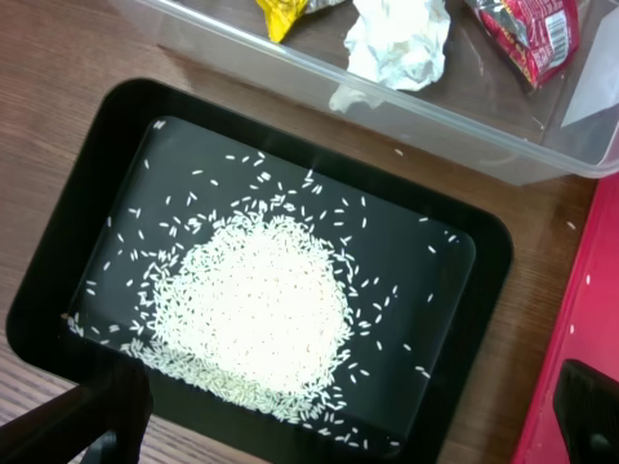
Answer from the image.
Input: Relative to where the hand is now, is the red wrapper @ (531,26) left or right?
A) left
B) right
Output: B
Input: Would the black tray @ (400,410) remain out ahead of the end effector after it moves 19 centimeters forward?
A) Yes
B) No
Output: B
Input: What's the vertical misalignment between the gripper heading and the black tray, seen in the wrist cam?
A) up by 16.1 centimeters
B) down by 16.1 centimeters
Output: B
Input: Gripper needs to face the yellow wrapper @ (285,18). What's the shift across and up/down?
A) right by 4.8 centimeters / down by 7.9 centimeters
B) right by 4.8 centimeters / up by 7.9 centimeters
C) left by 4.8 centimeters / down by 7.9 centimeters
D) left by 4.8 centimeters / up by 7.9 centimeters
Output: D
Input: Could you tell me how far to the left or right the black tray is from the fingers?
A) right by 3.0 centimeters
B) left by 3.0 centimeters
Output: A
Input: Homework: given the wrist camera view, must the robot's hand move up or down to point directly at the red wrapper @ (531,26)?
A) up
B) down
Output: A
